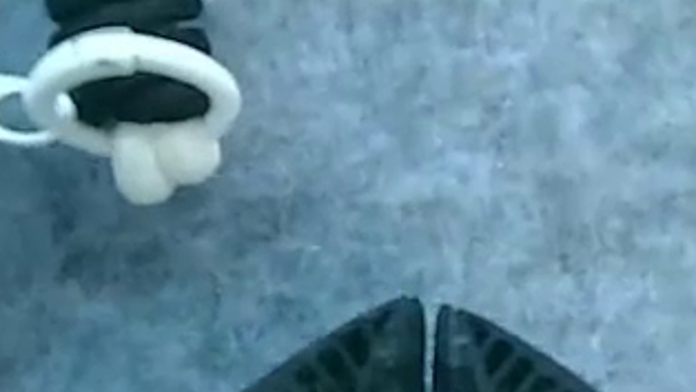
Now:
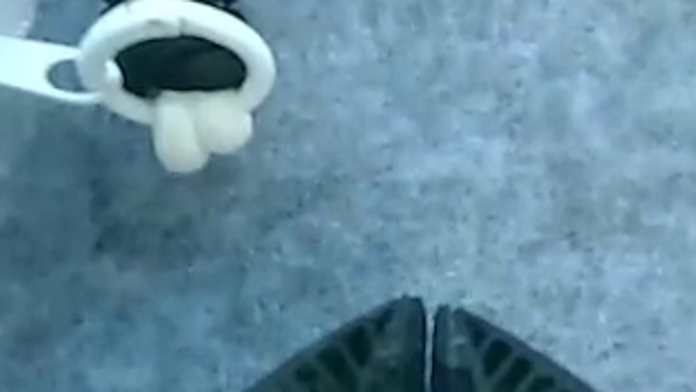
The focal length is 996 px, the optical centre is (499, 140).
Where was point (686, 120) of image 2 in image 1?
[683, 135]
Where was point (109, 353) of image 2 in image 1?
[80, 384]
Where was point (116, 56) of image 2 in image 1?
[67, 91]
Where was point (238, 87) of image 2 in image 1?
[202, 116]
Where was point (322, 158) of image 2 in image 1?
[297, 177]
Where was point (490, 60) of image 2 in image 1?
[475, 70]
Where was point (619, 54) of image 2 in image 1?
[612, 63]
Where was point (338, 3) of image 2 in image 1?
[309, 8]
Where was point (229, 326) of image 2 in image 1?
[204, 357]
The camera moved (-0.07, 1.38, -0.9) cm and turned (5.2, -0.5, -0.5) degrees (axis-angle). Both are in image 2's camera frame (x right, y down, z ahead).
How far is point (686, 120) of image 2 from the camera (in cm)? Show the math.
Same point in image 1: (683, 135)
Lens distortion: small
Corrected for the turn = (683, 135) rotated by (-5.2, 0.5, 0.5) degrees = (692, 227)
Shift in y = 227 - 120 = 107 px
Pixels from centre = 227 - 140 = 87 px
Depth = (focal length × move down - pixels from centre × move ahead) / shift = (996 × 1.38 - 87 × (-0.9)) / 107 = (1374.48 - (-78.3)) / 107 = 1452.78 / 107 = 13.6 cm
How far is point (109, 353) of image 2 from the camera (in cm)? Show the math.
Same point in image 1: (80, 384)
Lens distortion: small
Corrected for the turn = (80, 384) rotated by (-5.2, 0.5, 0.5) degrees = (77, 477)
Shift in y = 477 - 353 = 124 px
Pixels from centre = 477 - 140 = 337 px
Depth = (focal length × move down - pixels from centre × move ahead) / shift = (996 × 1.38 - 337 × (-0.9)) / 124 = (1374.48 - (-303.3)) / 124 = 1677.78 / 124 = 13.5 cm
